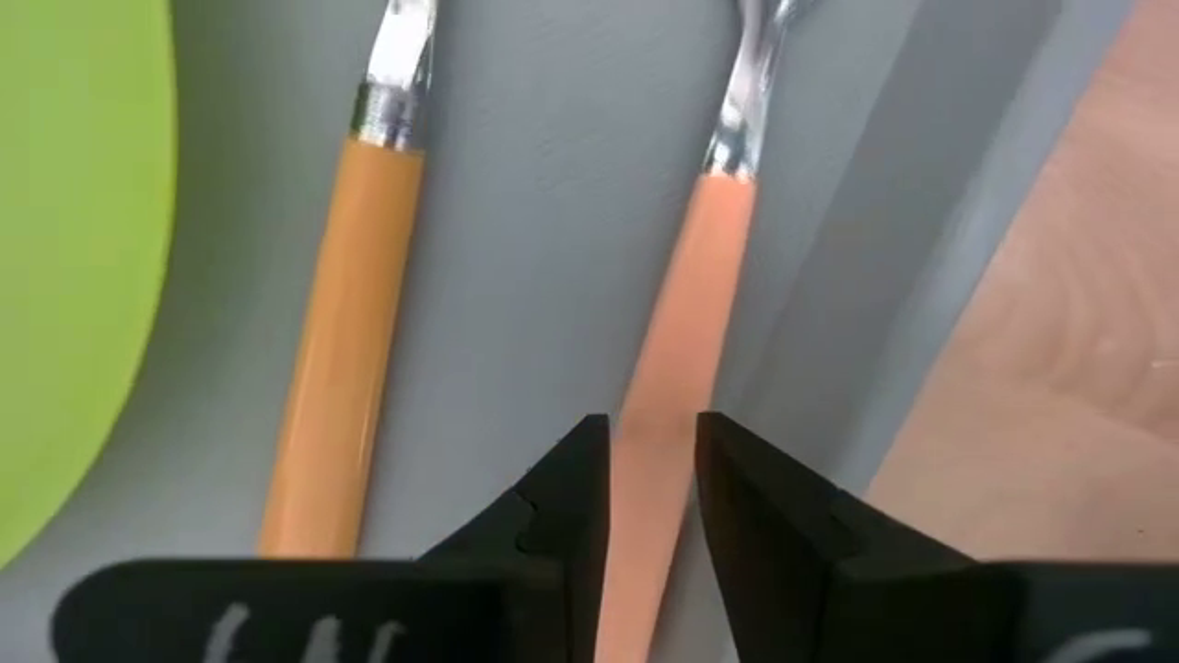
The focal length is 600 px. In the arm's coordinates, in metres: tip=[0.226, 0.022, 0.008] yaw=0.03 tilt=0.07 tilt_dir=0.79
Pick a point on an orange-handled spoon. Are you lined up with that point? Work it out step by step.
Orange-handled spoon: at (338, 383)
Going straight down, the gripper lands at: (646, 421)
Offset right in the picture ≈ -0.058 m
Offset up in the picture ≈ 0.009 m
Picture right, in the arm's axes = (cos(yaw), sin(yaw)) = (cos(0.03), sin(0.03)) = (1.000, 0.030)
Picture up, in the arm's axes = (-sin(yaw), cos(yaw)) = (-0.030, 1.000)
Move = offset right × picture right + offset up × picture up = -0.058 × (1.000, 0.030) + 0.009 × (-0.030, 1.000) = (-0.058, 0.007) m
Target = tip + move = (0.226, 0.022) + (-0.058, 0.007) = (0.168, 0.029) m
Distance to move = √((-0.058)² + 0.007²) = 0.058 m
Lined up (within 0.02 m)? 0.058 ≥ 0.02, so no
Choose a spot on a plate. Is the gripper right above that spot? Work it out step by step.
Plate: at (87, 109)
Going straight down, the gripper lands at: (646, 421)
Offset right in the picture ≈ -0.095 m
Offset up in the picture ≈ 0.056 m
Picture right, in the arm's axes = (cos(yaw), sin(yaw)) = (cos(0.03), sin(0.03)) = (1.000, 0.030)
Picture up, in the arm's axes = (-sin(yaw), cos(yaw)) = (-0.030, 1.000)
Move = offset right × picture right + offset up × picture up = -0.095 × (1.000, 0.030) + 0.056 × (-0.030, 1.000) = (-0.097, 0.053) m
Target = tip + move = (0.226, 0.022) + (-0.097, 0.053) = (0.129, 0.075) m
Distance to move = √((-0.097)² + 0.053²) = 0.111 m
Lined up (within 0.02 m)? 0.111 ≥ 0.02, so no
